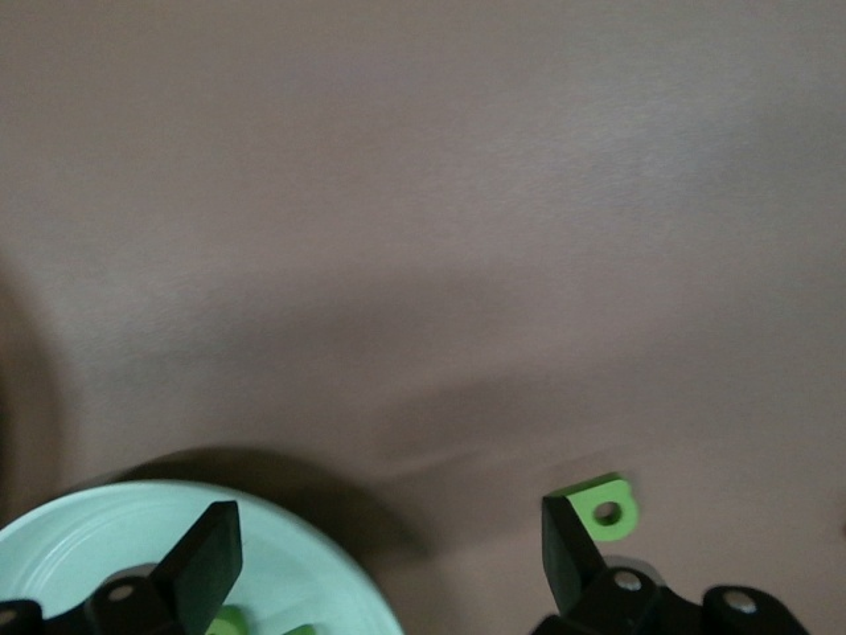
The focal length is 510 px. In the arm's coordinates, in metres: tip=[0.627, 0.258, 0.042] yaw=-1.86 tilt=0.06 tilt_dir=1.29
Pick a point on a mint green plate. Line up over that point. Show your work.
Mint green plate: at (60, 549)
Going straight down, the gripper lands at: (405, 451)
Error right in the image ~ -0.143 m
Error up in the image ~ -0.038 m
Image right, in the arm's axes = (cos(yaw), sin(yaw)) = (cos(-1.86), sin(-1.86)) = (-0.285, -0.958)
Image up, in the arm's axes = (-sin(yaw), cos(yaw)) = (0.958, -0.285)
Move = error right * image right + error up * image up = -0.143 * (-0.285, -0.958) + (-0.038) * (0.958, -0.285) = (0.004, 0.148) m
New position = tip + move = (0.627, 0.258) + (0.004, 0.148) = (0.631, 0.406) m
Length of the move = sqrt(0.004**2 + 0.148**2) = 0.148 m
Already lined up (within 0.02 m)? 0.148 >= 0.02, so no
